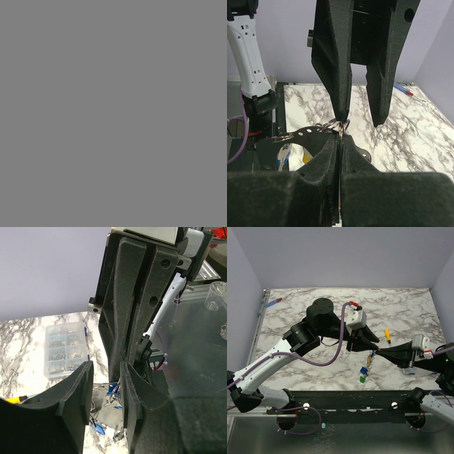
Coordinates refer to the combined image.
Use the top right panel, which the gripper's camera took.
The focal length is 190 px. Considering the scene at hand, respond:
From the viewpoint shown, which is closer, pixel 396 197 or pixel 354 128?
pixel 396 197

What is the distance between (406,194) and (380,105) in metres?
0.103

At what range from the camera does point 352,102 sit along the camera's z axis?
31.34 inches

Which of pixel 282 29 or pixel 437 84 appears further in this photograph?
pixel 437 84

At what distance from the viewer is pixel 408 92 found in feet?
2.991

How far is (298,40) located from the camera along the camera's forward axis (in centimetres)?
74.6

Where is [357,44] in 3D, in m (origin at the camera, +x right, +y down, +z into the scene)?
(0.016, -0.063, 0.169)

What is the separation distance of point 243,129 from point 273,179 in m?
0.641

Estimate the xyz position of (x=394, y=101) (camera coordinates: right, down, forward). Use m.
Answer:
(0.251, -0.054, 0.856)

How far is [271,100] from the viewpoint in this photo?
54.2 centimetres

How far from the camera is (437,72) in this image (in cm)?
88.6

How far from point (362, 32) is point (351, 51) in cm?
2.0

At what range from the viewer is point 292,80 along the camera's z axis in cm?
86.5

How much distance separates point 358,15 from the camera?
151 millimetres

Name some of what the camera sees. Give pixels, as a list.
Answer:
- thin silver keyring [335,125]

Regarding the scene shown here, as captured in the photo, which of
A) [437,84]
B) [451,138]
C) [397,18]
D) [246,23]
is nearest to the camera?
[397,18]

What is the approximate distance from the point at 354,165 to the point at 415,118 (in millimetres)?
777

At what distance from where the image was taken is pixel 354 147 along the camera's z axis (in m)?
0.109
